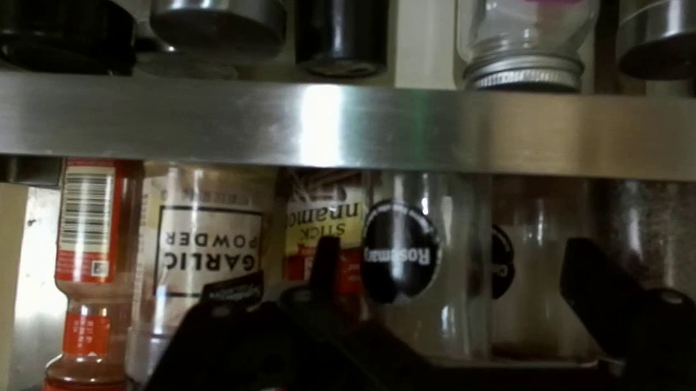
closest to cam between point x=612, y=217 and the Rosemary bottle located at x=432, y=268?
The Rosemary bottle located at x=432, y=268 is closest.
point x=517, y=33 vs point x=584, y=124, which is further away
Point x=517, y=33 is further away.
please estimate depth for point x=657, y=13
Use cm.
The camera is 15.8 cm from point x=657, y=13.
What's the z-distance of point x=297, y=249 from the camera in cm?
I'd estimate 17.4 cm.
